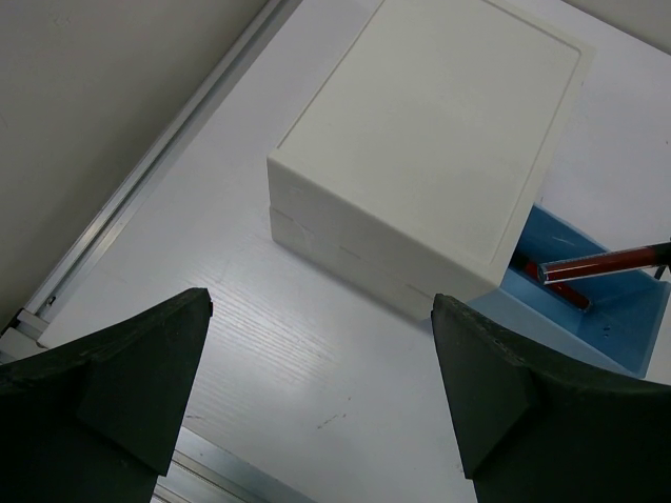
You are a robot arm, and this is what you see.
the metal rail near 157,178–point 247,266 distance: 13.5cm.
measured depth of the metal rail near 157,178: 42.5cm.
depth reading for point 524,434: 7.8cm.
